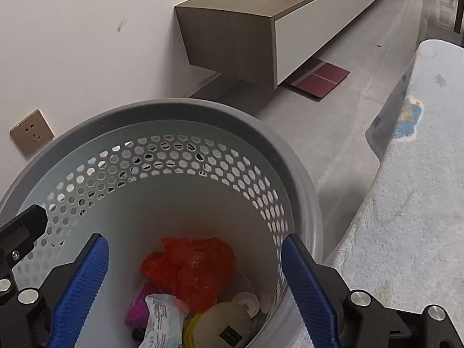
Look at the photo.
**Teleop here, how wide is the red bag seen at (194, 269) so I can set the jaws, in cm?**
9.7 cm.

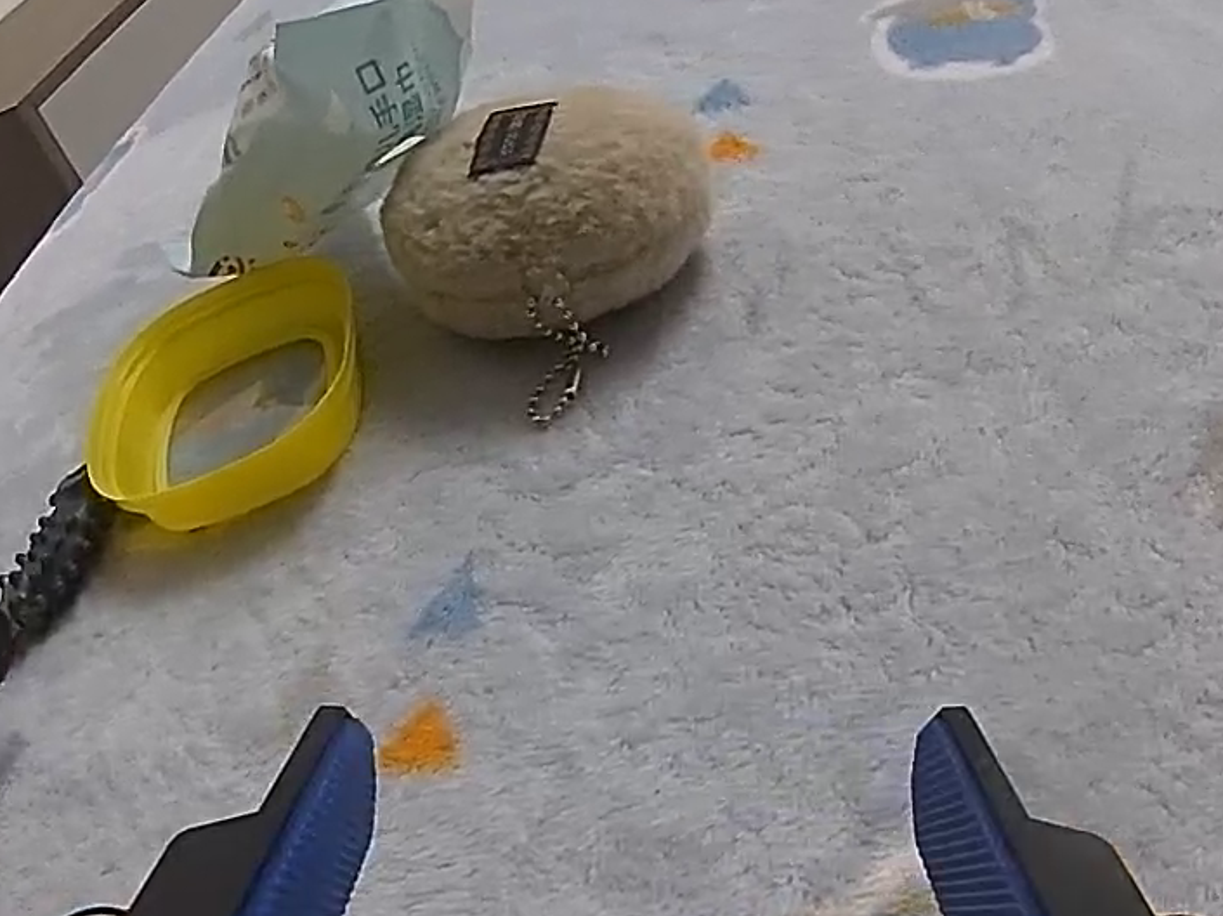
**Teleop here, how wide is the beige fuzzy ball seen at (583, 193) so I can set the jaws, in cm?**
7.2 cm.

